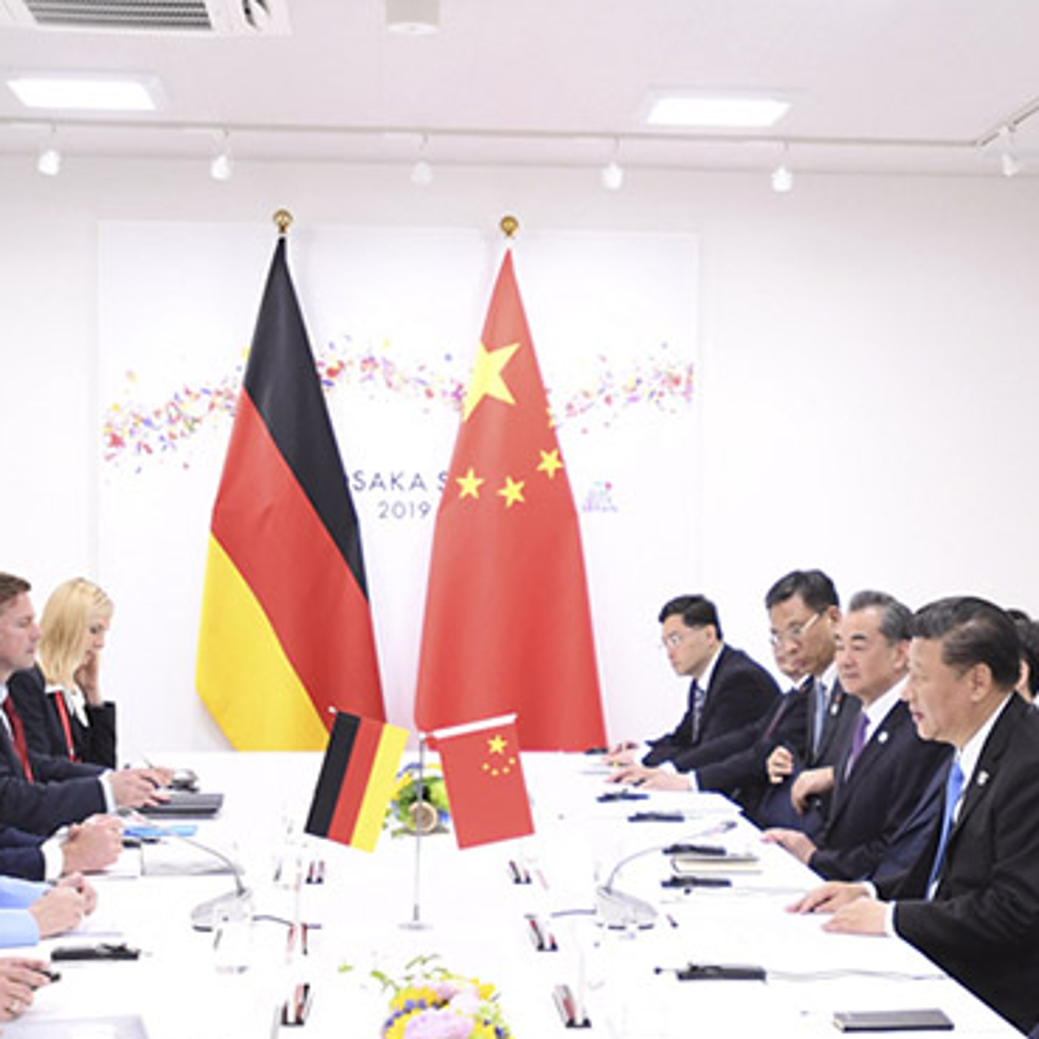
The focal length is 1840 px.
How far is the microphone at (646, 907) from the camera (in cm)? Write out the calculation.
Edge pixels: (598, 920), (725, 824)
Real size parallel to the image plane ~ 34.9 cm
Size in pixels = sqrt((725 - 598)**2 + (920 - 824)**2) = 159 px
Distance = focal length * real size / size in pixels = 1840 * 34.9 / 159 = 403.9 cm
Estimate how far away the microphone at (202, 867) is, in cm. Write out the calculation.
Edge pixels: (169, 843), (239, 918)
Real size parallel to the image plane ~ 22.1 cm
Size in pixels = sqrt((239 - 169)**2 + (918 - 843)**2) = 103 px
Distance = focal length * real size / size in pixels = 1840 * 22.1 / 103 = 394.8 cm
